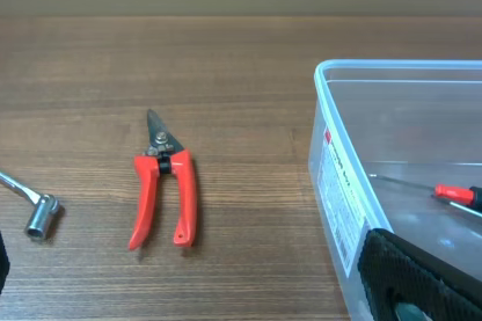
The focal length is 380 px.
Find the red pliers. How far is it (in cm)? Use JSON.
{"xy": [166, 159], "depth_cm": 33.8}
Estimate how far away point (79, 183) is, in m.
0.329
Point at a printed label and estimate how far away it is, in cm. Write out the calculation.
Position in the image: (341, 201)
Edges: (325, 131), (355, 253)
Size in pixels = √((355 - 325)² + (253 - 131)²) = 126 px
Real size ≈ 7.5 cm
Distance = focal length × real size / size in pixels = 380 × 7.5 / 126 = 22.6 cm
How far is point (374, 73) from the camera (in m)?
0.280
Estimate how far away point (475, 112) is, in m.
0.301
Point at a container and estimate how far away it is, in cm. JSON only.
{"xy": [429, 123], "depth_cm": 30.9}
